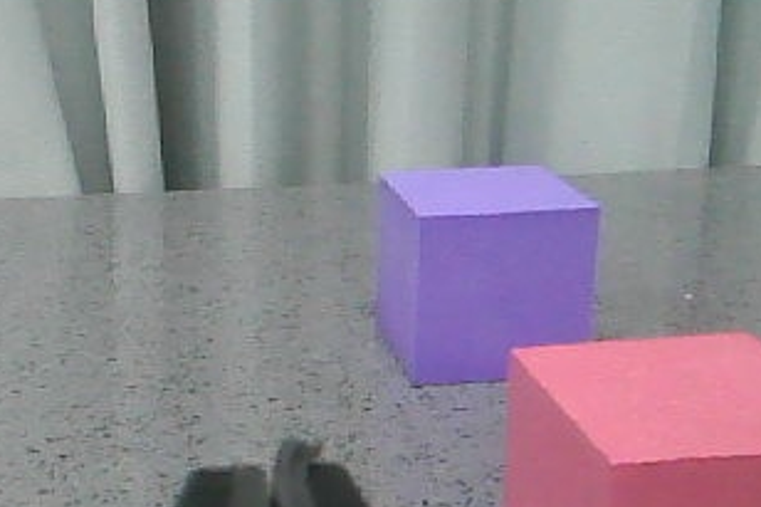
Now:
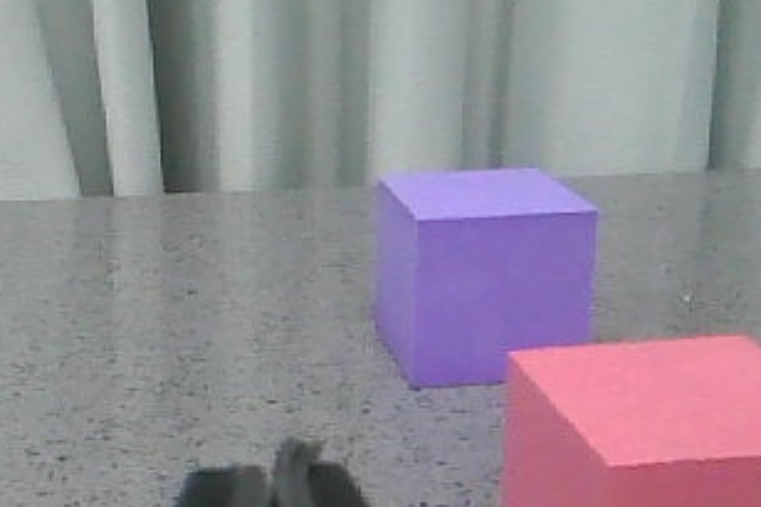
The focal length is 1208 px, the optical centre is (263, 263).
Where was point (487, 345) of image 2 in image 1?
[490, 342]
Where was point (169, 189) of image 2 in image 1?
[170, 186]
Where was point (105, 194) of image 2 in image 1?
[105, 191]
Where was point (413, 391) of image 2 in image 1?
[415, 389]
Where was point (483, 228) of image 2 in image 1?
[484, 226]
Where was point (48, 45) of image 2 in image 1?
[48, 43]
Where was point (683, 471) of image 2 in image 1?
[686, 469]
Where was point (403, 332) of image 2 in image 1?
[405, 330]
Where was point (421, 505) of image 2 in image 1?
[423, 503]
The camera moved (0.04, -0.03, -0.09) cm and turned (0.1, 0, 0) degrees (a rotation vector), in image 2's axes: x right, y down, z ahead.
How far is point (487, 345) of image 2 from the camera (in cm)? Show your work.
Match in image 1: (490, 342)
Lens distortion: small
Without the rotation = (490, 342) rotated by (-0.1, 0, 0) degrees = (490, 344)
Parallax in x = 490 − 487 = 3 px, too small to triangulate
Depth ≈ 40.3 cm
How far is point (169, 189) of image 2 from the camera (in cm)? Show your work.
Match in image 1: (170, 186)
Lens distortion: small
Without the rotation = (170, 186) rotated by (-0.1, 0, 0) degrees = (170, 188)
Parallax in x = 170 − 169 = 1 px, too small to triangulate
Depth ≈ 67.9 cm
